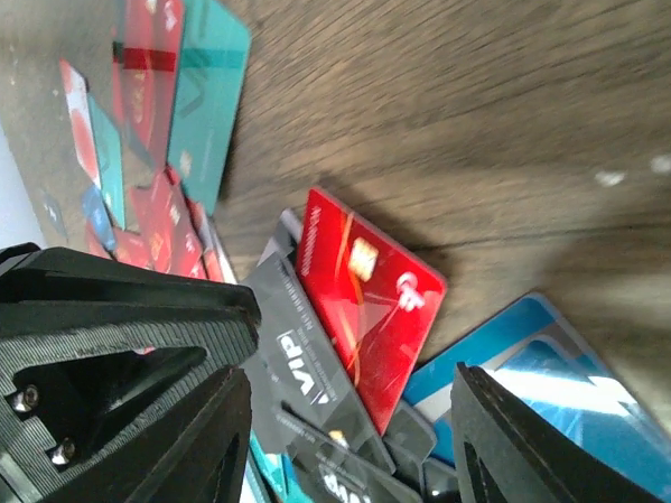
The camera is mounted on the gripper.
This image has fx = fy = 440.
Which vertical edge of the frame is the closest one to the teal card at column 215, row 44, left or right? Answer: Left
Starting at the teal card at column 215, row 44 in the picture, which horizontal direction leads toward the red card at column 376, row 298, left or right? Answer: Right
